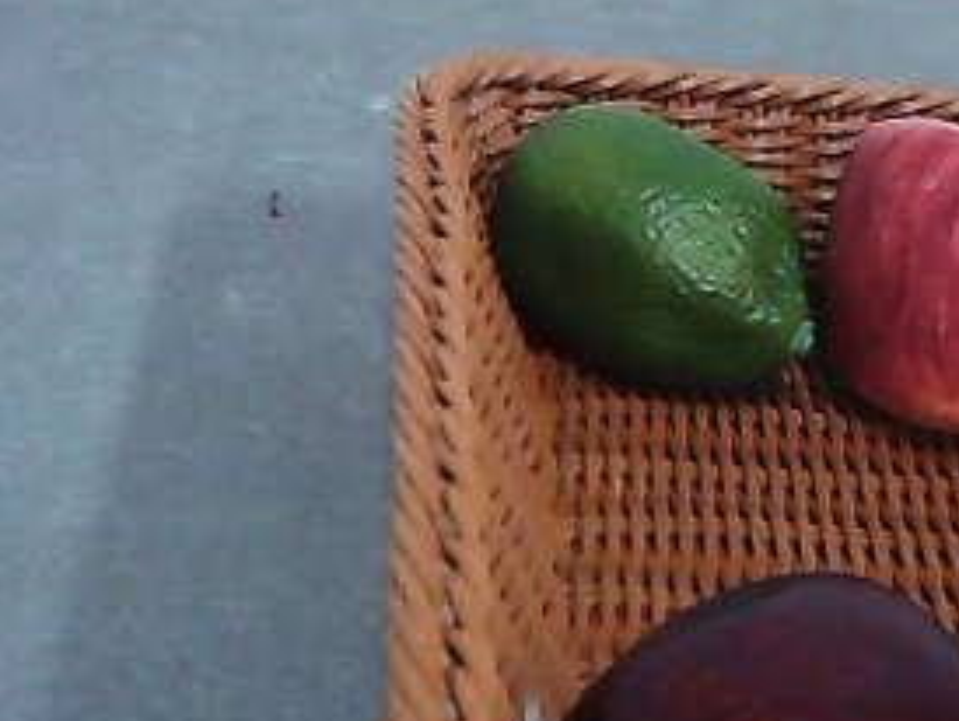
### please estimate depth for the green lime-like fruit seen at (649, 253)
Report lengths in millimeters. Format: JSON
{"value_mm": 348}

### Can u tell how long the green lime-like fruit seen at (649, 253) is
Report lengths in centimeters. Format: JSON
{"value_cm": 8.1}

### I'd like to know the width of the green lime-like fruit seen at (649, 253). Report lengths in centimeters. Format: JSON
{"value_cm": 5.7}

